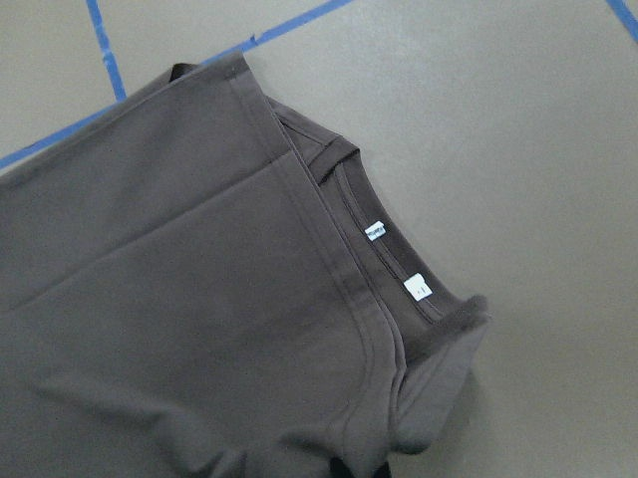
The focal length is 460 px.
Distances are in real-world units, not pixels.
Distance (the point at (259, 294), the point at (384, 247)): 9.7 centimeters
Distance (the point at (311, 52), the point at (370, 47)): 4.9 centimeters
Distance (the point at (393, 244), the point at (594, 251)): 13.4 centimeters
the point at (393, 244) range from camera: 33.4 centimeters
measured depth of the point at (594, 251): 30.9 centimeters
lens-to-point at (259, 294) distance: 33.8 centimeters
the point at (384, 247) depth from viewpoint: 33.5 centimeters
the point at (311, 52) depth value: 38.7 centimeters
